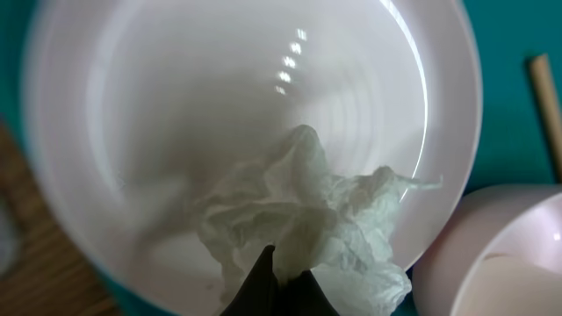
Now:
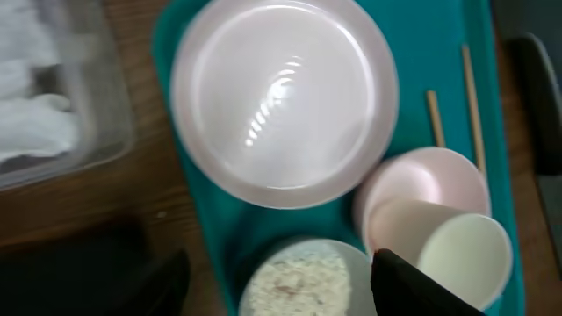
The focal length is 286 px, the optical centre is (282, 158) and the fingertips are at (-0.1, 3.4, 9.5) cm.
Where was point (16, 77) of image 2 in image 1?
out of view
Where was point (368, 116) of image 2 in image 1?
[429, 125]
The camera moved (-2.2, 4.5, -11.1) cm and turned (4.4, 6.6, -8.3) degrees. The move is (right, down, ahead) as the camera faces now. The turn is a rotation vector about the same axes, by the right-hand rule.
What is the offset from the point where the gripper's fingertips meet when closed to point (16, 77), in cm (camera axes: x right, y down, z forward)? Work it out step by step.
Match in image 1: out of view, so can't triangulate
Depth ~ 18.9 cm
Right of the camera ~ -17.8 cm
Down from the camera ~ -5.4 cm
Offset = (right, down, depth) - fingertips = (-17.8, -5.4, 18.9) - (-0.1, 3.4, 9.5) = (-17.7, -8.8, 9.4) cm
Between the fingers? no
